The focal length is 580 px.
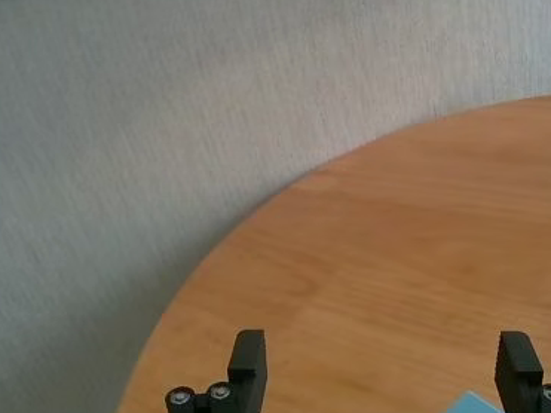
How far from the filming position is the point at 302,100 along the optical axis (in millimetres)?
514

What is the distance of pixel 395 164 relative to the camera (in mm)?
510

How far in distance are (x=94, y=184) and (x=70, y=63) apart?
0.311 feet

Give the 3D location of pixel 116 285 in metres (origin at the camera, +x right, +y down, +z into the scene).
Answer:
(-0.133, 0.067, 0.514)

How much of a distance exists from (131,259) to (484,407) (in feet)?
1.115

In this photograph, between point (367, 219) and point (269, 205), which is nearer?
point (367, 219)

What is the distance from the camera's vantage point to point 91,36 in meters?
0.428

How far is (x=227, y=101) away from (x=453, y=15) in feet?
0.774

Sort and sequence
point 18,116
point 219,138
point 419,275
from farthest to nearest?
point 219,138, point 18,116, point 419,275

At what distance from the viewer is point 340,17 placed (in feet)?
1.629

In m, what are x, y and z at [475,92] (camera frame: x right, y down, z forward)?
(0.209, -0.119, 0.587)

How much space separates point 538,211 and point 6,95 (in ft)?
1.251

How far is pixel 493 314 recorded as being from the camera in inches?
13.05

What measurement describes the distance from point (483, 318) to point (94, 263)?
317mm

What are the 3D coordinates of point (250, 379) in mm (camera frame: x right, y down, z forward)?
(-6, 46, 157)

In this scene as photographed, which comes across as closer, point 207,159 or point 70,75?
point 70,75

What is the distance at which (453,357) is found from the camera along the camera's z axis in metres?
0.314

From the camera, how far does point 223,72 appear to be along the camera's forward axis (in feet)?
1.561

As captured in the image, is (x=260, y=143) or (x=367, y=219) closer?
(x=367, y=219)

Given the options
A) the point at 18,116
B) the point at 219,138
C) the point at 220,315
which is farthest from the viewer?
the point at 219,138

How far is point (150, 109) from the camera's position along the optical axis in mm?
466

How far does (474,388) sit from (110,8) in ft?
1.141

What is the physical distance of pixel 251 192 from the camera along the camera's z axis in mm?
530
